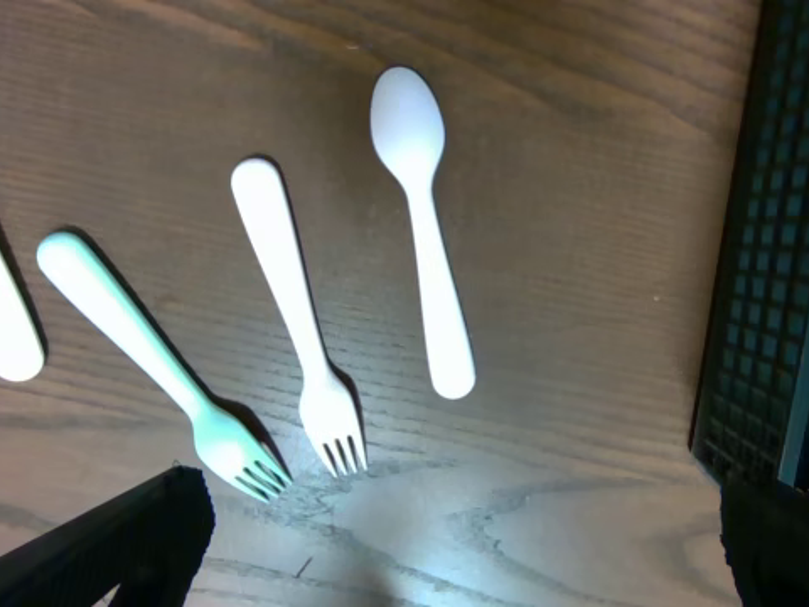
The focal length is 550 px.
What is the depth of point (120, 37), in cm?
24.2
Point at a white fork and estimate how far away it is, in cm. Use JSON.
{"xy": [327, 405], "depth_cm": 27.0}
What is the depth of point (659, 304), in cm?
28.7
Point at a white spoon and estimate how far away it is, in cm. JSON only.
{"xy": [407, 118], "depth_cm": 25.5}
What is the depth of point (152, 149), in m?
0.249
